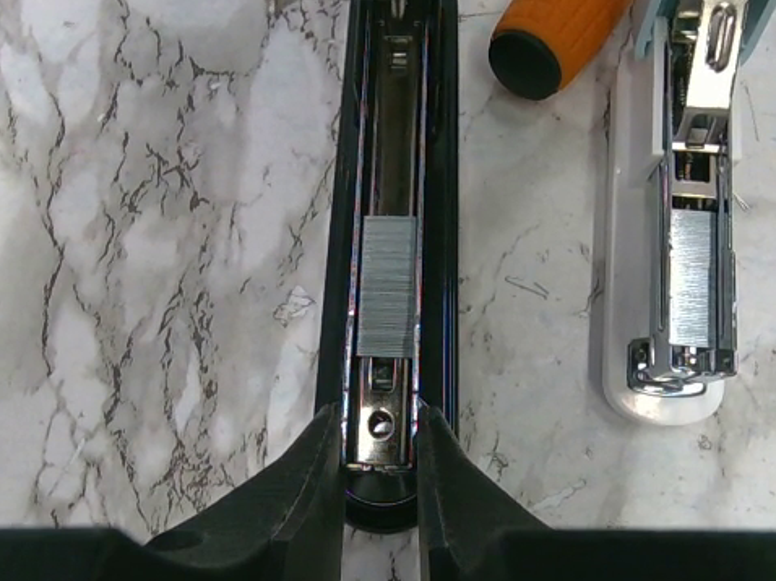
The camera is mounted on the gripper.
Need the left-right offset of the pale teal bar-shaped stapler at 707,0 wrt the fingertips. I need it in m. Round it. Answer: 0.07 right
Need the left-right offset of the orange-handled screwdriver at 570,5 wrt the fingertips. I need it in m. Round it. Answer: 0.05 right
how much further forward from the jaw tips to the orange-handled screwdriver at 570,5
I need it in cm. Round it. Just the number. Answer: 9
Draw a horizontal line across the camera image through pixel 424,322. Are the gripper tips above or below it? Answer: below
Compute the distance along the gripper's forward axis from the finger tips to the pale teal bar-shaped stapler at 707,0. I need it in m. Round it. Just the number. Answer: 0.07
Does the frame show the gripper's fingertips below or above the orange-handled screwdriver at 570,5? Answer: below
